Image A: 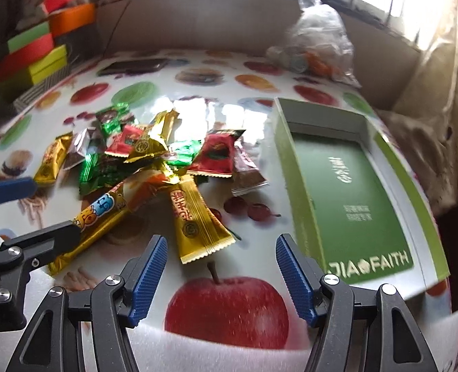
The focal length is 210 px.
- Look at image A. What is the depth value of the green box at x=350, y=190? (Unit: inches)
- 7.8 inches
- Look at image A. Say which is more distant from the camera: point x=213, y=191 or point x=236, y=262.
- Point x=213, y=191
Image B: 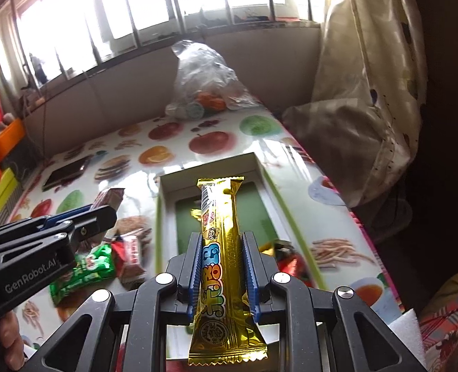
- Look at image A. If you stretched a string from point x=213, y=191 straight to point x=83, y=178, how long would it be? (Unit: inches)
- 5.2 inches
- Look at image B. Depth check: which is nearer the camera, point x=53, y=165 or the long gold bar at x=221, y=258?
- The long gold bar at x=221, y=258
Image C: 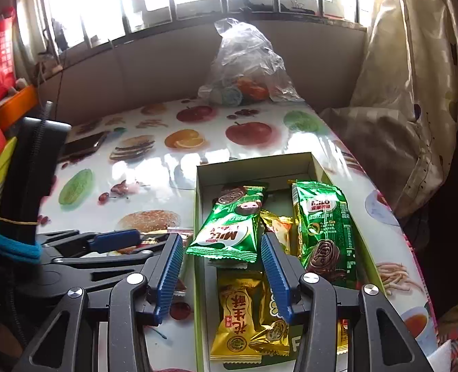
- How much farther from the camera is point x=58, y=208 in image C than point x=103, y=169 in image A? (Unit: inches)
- 3.7 inches
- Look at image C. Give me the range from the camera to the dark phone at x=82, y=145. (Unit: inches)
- 15.6 inches
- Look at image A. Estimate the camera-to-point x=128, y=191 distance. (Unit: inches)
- 5.7 inches
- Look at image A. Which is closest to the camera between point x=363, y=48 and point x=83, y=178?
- Point x=83, y=178
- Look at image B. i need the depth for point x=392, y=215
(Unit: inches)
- 20.5 inches
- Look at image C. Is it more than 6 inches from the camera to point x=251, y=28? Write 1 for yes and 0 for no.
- 1
